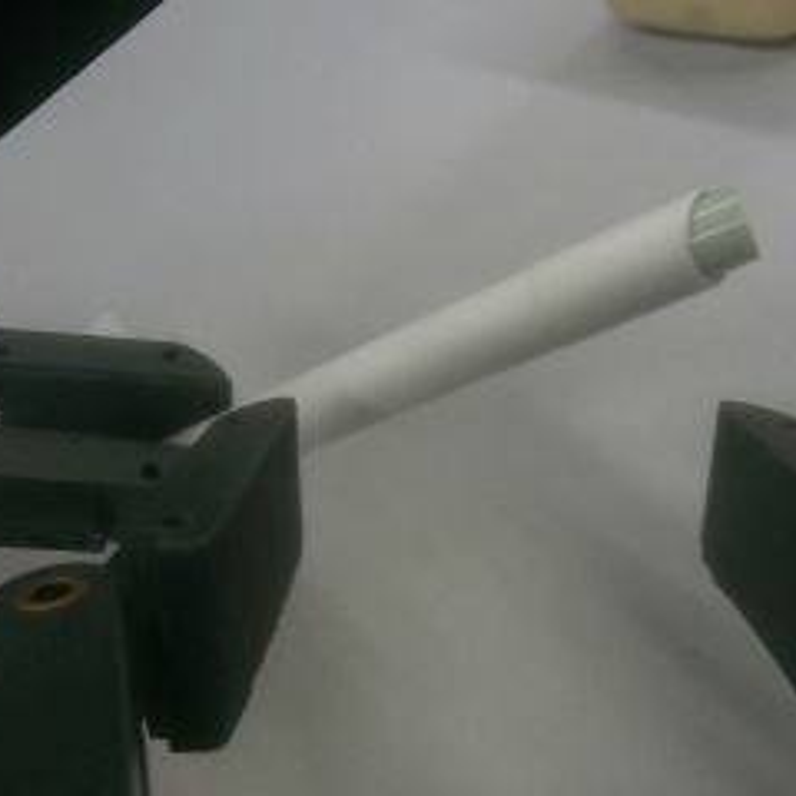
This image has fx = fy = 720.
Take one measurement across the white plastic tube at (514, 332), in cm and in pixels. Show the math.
Physical span ≈ 1.2 cm
Endpoints: (495, 285), (525, 359)
Span in the image = √((525 − 495)² + (359 − 285)²) = 80 px
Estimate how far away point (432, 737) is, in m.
0.14
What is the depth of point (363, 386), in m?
0.12
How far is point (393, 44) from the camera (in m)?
0.30
